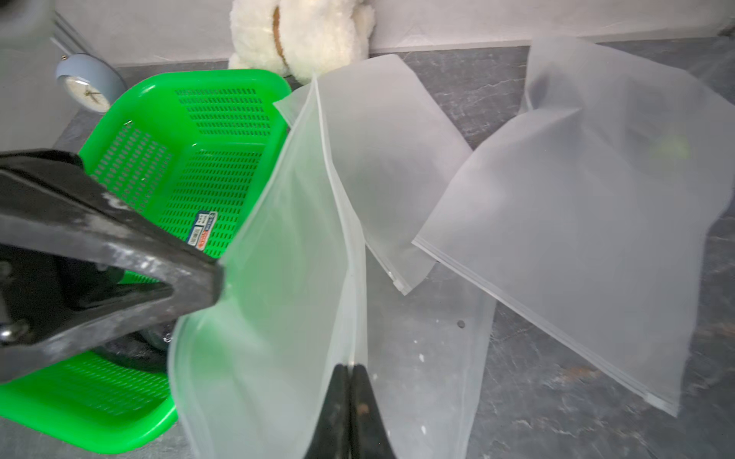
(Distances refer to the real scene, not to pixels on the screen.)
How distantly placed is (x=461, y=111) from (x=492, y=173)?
5.15 inches

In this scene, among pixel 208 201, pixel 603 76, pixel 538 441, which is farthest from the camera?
pixel 208 201

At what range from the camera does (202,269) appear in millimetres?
97

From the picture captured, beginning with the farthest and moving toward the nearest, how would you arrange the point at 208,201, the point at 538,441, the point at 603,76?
the point at 208,201 > the point at 603,76 > the point at 538,441

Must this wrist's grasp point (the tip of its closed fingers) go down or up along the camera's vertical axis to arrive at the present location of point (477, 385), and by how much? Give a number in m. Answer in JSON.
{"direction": "down", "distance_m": 0.087}

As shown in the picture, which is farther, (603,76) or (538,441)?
(603,76)

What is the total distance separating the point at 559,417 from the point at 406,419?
0.434 ft

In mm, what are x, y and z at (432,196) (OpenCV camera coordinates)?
(89, -36, 294)

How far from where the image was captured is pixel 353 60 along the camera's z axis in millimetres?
353

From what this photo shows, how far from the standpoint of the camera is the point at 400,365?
260 millimetres

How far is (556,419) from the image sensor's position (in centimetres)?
22.5

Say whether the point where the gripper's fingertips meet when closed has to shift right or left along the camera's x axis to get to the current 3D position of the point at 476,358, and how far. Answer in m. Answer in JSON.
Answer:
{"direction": "right", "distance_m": 0.119}

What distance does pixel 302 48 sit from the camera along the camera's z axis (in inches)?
14.03

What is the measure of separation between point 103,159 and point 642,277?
62.8 centimetres

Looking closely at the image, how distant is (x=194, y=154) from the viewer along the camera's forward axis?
0.418 m

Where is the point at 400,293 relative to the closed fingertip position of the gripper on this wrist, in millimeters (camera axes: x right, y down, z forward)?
(52, 16, 192)

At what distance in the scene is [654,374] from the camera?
224 millimetres

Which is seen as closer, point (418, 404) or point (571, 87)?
point (418, 404)

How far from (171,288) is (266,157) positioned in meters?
0.185

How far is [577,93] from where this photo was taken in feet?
0.925

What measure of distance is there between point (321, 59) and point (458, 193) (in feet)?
0.809

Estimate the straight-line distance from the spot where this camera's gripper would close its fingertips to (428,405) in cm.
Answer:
19.5

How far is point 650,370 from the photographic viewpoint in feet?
0.741

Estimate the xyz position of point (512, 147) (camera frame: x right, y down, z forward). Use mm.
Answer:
(175, -85, 283)

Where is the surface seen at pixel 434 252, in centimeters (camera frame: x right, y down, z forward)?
(8.4, 2.2, 26.9)

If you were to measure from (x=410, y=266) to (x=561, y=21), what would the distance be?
0.424 meters
